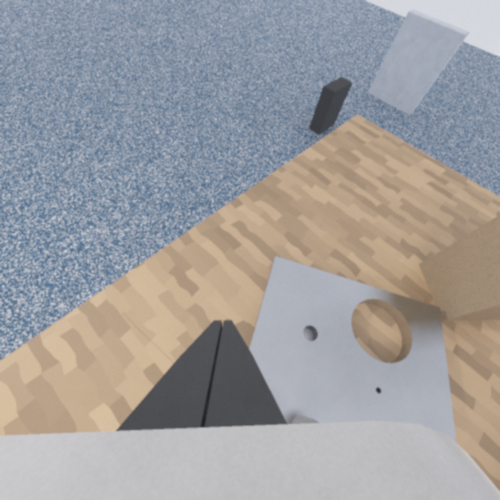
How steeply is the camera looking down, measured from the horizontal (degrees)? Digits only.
60

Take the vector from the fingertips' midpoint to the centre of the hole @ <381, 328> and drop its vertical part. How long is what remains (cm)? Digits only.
13.1

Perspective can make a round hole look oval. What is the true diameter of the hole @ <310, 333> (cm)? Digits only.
1.2

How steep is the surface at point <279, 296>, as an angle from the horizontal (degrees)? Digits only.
0

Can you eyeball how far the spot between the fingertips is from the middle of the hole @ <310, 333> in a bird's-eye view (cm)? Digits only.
7.0

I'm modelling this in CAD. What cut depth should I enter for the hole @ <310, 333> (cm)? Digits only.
1.1

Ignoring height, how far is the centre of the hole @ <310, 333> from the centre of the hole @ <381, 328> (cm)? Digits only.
6.1

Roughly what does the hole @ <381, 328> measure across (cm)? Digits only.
5.1

